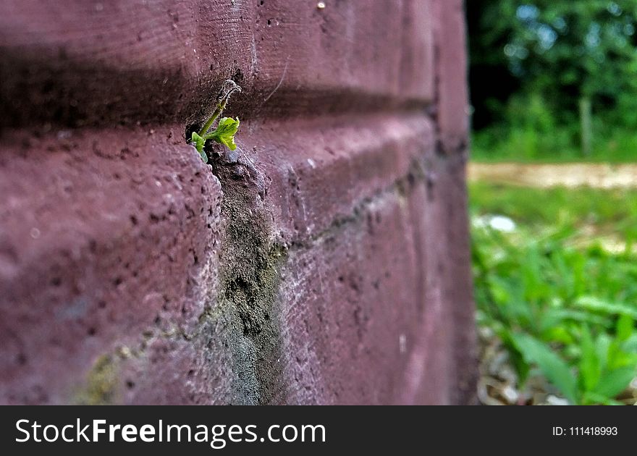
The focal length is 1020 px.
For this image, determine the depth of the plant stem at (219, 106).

Roughly 12.2 in.

